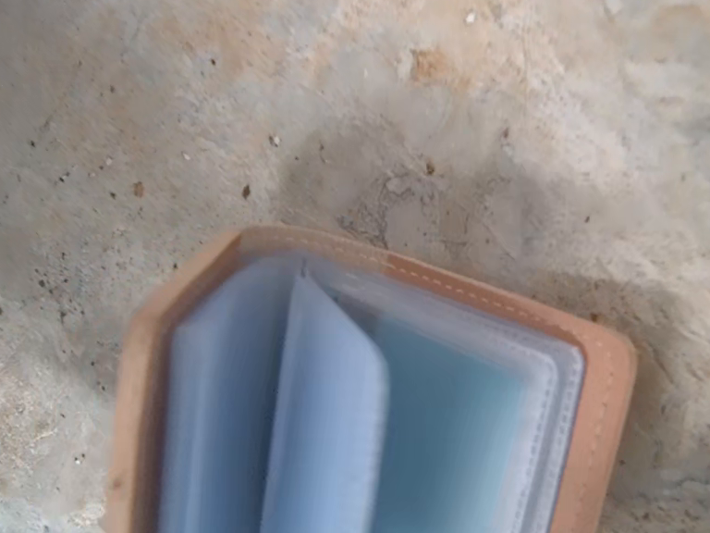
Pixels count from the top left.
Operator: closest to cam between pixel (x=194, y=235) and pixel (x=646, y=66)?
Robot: Pixel (x=646, y=66).
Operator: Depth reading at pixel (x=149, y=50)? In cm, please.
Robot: 17.6cm.
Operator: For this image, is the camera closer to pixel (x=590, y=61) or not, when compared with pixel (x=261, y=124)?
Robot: Yes.
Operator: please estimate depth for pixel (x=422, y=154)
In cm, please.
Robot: 13.5cm.
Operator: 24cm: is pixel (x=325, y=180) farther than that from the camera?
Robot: No.
